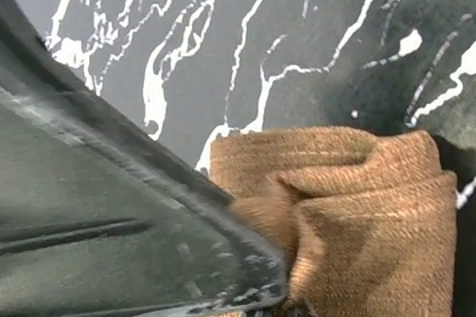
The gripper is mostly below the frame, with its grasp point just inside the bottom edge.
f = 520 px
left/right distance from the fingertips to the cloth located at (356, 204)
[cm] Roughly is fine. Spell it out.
Right: two centimetres
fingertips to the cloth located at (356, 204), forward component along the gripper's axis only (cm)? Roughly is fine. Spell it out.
One centimetre
